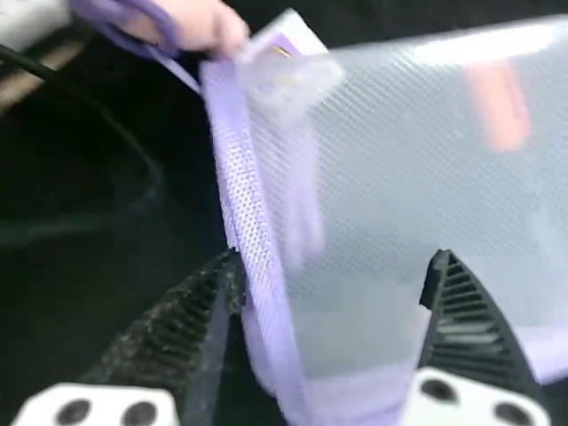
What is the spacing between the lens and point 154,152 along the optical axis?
146mm

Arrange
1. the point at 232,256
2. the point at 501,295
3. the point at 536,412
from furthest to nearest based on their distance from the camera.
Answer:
the point at 501,295, the point at 232,256, the point at 536,412

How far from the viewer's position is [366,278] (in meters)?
0.161

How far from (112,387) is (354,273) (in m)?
0.103

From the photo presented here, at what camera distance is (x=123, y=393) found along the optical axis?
7.5cm

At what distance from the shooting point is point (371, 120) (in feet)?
0.501

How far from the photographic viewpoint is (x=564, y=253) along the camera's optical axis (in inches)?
6.92

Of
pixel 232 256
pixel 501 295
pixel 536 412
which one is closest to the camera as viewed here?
pixel 536 412

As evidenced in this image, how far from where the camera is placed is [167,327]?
9.5cm

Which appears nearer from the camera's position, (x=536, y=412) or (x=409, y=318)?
(x=536, y=412)

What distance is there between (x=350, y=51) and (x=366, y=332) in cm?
10.9

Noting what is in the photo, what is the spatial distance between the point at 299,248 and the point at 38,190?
9.5cm

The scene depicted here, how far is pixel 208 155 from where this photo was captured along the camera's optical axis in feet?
0.487

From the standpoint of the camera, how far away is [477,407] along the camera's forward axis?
0.238ft

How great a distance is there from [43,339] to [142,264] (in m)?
0.044

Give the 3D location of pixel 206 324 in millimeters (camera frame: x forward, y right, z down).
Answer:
(98, -18, 28)

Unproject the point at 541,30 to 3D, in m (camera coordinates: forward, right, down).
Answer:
(0.163, 0.106, -0.072)

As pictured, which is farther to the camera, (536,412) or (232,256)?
(232,256)

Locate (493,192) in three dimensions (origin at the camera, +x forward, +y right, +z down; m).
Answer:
(0.167, 0.088, -0.006)

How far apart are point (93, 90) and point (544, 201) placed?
184mm

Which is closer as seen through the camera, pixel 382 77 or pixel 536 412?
pixel 536 412

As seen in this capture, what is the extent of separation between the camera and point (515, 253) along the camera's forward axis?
0.172 m

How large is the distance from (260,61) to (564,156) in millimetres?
134
